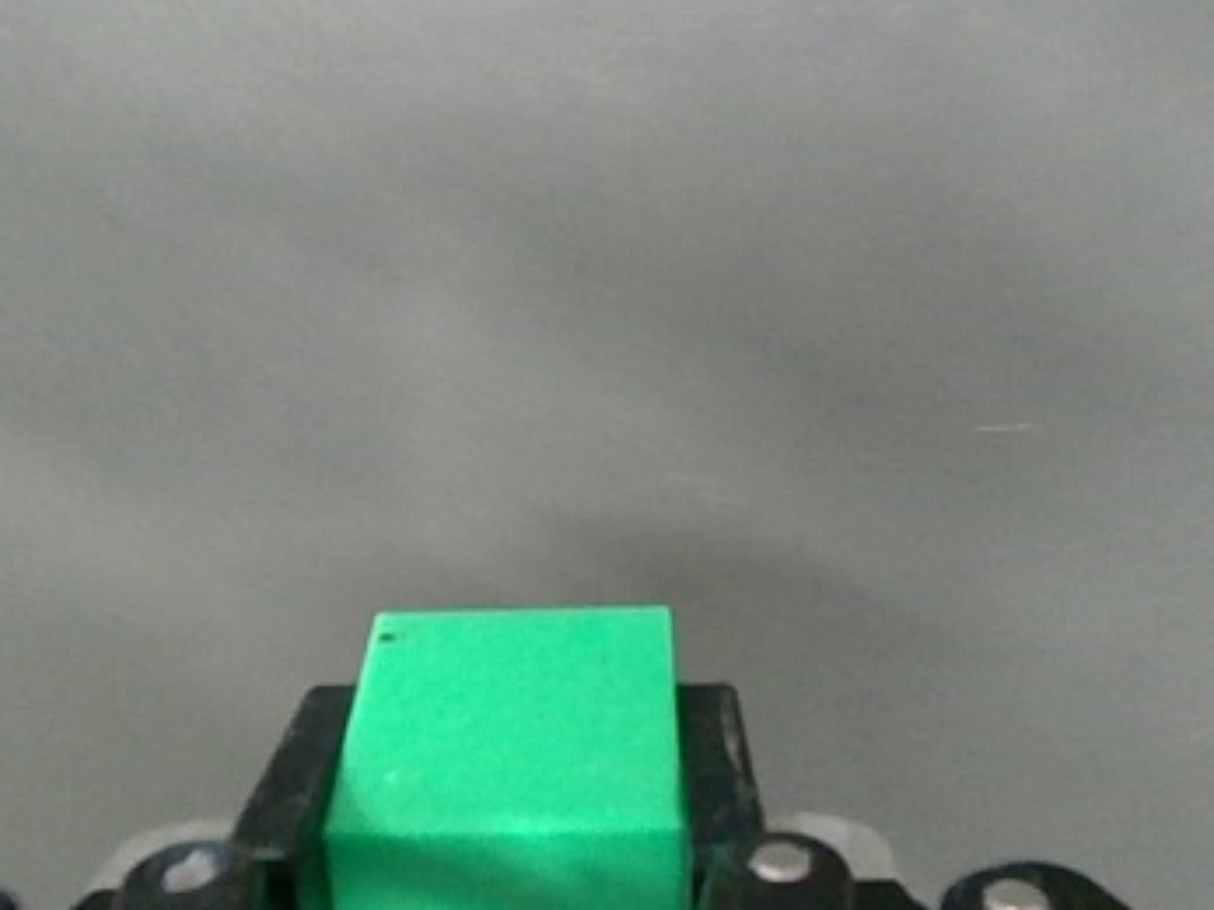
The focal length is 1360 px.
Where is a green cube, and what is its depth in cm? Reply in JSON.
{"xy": [509, 841], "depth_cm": 12.6}
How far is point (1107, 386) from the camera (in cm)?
22.1
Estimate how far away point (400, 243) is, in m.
0.221
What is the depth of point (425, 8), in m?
0.210
